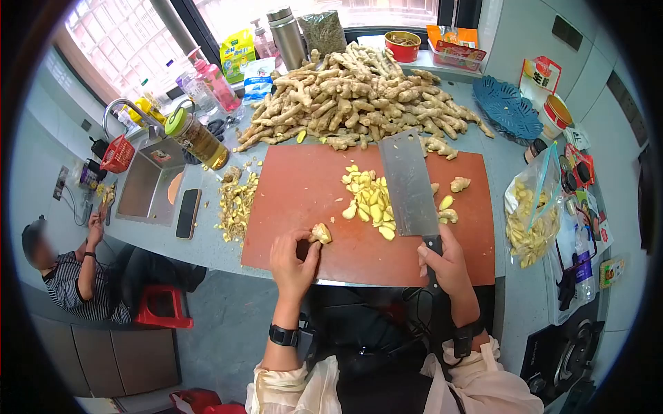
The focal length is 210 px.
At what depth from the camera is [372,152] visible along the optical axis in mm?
458

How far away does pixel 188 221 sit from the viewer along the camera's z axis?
0.481 m

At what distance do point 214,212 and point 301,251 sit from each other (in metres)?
0.273

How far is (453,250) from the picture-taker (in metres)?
0.286

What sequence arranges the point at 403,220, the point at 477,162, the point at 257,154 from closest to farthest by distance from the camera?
1. the point at 403,220
2. the point at 477,162
3. the point at 257,154

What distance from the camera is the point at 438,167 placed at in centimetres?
41.6

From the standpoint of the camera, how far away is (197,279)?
1.232m

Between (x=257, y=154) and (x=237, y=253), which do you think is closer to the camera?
(x=237, y=253)

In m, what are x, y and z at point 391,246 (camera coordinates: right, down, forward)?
(0.108, 0.081, 0.375)

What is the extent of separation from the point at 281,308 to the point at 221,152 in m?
0.449

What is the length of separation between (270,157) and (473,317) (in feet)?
1.819

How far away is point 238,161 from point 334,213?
1.055 ft

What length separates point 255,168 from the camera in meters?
0.510

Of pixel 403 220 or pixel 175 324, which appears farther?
pixel 175 324

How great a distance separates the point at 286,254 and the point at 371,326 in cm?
31.1

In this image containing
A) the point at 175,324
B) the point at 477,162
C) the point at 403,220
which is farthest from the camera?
the point at 175,324

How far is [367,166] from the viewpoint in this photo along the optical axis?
1.452 ft

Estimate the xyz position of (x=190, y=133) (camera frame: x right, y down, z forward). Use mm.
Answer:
(-345, -167, 409)

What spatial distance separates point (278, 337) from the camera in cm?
32.5

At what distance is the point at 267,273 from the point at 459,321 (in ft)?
1.283

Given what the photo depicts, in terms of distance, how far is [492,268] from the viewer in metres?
0.319

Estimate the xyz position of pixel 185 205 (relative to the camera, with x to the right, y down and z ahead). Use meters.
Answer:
(-0.428, 0.008, 0.507)

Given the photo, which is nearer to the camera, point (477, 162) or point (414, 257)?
point (414, 257)
